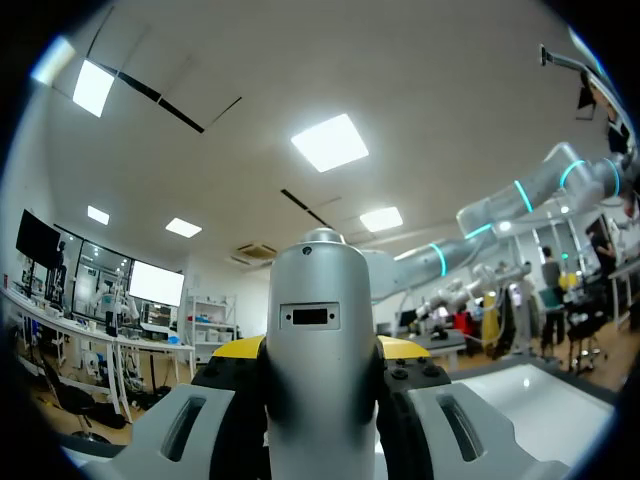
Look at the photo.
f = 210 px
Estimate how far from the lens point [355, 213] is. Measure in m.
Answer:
3.263 metres
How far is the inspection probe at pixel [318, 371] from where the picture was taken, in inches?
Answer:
2.8 inches
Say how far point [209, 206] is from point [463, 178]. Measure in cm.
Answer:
367.9 centimetres
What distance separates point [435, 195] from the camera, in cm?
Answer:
281.6 centimetres
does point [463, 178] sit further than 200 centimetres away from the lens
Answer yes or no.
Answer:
yes
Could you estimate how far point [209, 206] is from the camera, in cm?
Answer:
274.5 centimetres
